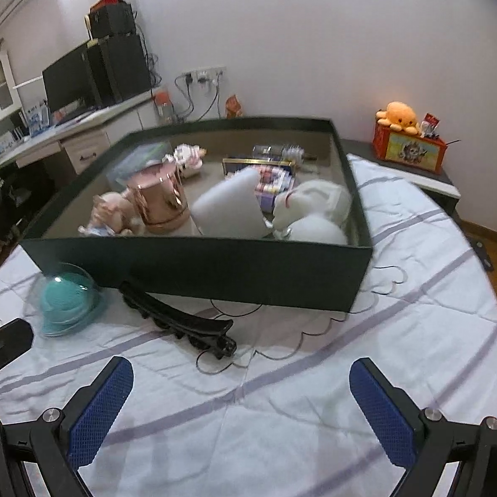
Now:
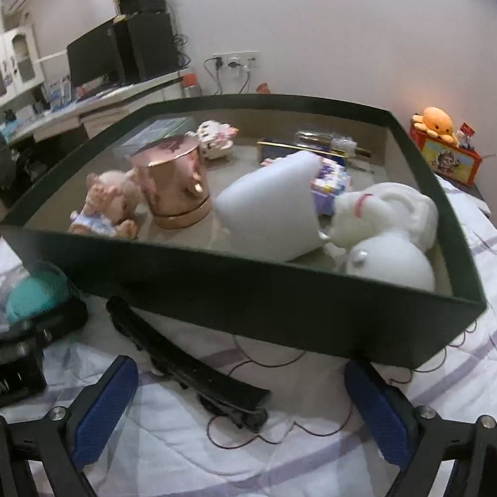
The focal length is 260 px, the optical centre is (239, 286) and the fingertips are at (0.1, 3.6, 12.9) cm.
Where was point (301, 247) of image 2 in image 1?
[254, 234]
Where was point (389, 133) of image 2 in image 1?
[331, 138]
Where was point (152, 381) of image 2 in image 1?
[155, 337]
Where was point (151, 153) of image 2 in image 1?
[139, 177]
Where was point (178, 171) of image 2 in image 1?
[162, 189]
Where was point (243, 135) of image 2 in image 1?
[211, 154]
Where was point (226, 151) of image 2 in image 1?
[198, 169]
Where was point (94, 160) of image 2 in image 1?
[91, 184]
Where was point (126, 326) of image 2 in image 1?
[135, 299]
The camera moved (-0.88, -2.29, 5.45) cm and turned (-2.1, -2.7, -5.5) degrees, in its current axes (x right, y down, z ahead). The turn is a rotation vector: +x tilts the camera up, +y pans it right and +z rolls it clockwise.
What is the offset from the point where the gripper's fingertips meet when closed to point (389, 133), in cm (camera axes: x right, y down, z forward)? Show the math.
Same point in image 1: (331, 138)
Lens distortion: too large to triangulate
Depth by eye ≈ 18.5 cm
Right of the camera ≈ 14.4 cm
Down from the camera ≈ -14.7 cm
Offset = (right, down, depth) − fingertips = (14.4, -14.7, 18.5) − (0.1, 3.6, 12.9) = (14.3, -18.3, 5.6) cm
Between the fingers? no
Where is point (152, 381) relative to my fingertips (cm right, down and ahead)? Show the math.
Same point in image 1: (155, 337)
Lens distortion: too large to triangulate
Depth by eye ≈ 11.2 cm
Right of the camera ≈ -4.1 cm
Down from the camera ≈ 4.5 cm
Offset = (right, down, depth) − fingertips = (-4.1, 4.5, 11.2) − (0.1, 3.6, 12.9) = (-4.2, 0.9, -1.7) cm
Between the fingers? maybe
